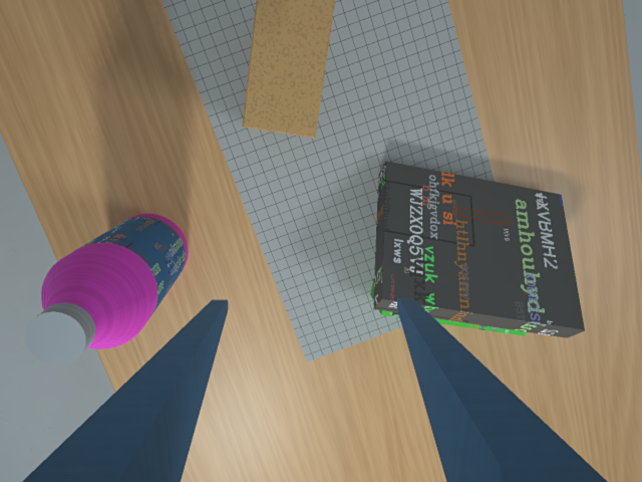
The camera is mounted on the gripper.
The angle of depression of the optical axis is 76°.
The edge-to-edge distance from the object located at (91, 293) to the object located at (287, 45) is 11.3 cm.
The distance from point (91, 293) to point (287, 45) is 17.4 cm.
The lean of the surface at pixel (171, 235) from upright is 0°.
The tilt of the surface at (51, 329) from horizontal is 0°.
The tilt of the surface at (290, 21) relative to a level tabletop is 0°.
